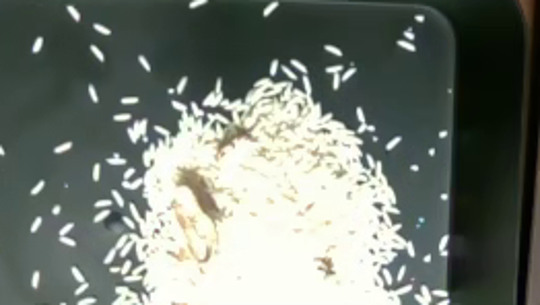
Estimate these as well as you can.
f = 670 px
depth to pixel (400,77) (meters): 0.245
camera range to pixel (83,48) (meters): 0.238
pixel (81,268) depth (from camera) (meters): 0.245
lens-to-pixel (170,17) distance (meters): 0.238
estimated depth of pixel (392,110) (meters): 0.245
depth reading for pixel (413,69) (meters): 0.245
